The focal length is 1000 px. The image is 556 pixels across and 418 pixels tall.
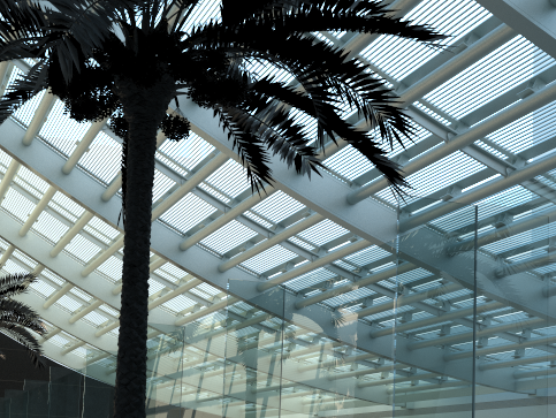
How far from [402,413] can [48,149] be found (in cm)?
1616

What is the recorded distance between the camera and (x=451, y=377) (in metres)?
5.66

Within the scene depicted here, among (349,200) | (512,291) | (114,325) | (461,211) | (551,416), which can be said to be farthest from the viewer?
(114,325)

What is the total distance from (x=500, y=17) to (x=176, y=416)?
5.24 meters

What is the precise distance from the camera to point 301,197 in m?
15.7

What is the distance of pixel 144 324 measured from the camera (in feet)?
27.9

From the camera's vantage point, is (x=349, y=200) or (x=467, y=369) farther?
(x=349, y=200)

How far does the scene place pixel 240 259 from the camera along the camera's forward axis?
2024 cm

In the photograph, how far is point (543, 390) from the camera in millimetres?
5123

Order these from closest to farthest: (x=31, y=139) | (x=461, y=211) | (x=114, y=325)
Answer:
1. (x=461, y=211)
2. (x=31, y=139)
3. (x=114, y=325)

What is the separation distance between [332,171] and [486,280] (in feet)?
33.9

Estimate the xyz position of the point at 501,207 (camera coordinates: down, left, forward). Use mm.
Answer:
(4, -1241, 5743)

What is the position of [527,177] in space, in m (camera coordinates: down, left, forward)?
(-0.37, -3.19, 13.29)

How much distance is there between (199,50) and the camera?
29.4 ft

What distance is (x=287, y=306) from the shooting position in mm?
8398

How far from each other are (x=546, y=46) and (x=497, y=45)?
0.86 m

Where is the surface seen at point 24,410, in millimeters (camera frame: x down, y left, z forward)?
(3762, 4766, 18350)

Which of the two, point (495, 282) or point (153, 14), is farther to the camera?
point (153, 14)

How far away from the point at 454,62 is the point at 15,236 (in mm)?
16831

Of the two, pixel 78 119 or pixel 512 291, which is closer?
pixel 512 291

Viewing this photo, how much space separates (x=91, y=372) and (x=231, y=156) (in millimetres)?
4118

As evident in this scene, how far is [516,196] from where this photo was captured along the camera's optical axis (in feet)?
18.5

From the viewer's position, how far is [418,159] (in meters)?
14.0
